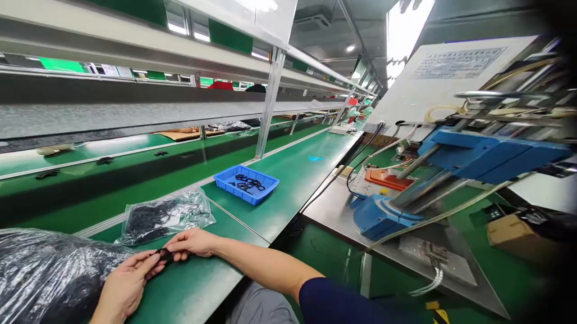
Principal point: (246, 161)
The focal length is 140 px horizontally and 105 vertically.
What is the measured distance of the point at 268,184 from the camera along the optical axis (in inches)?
25.69

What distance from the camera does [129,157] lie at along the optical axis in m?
0.86

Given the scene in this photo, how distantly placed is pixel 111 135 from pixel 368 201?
87.5 centimetres

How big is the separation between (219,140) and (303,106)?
877 mm

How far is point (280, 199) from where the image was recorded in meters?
0.63

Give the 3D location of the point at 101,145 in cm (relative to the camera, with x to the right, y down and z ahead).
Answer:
(-101.9, -15.4, 99.2)

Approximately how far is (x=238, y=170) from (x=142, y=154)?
64.6 centimetres

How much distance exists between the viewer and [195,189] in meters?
0.58

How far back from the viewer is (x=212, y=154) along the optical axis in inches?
55.30

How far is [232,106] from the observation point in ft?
2.22

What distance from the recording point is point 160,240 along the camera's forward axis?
1.381 feet

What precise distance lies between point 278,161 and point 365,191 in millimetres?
519

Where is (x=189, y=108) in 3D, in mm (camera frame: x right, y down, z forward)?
(-222, -282, 554)

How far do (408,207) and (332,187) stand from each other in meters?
0.36

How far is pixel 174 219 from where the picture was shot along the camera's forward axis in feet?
1.56

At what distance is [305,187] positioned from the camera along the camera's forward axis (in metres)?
0.77

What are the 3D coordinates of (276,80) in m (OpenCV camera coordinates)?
(0.138, -0.486, 0.633)
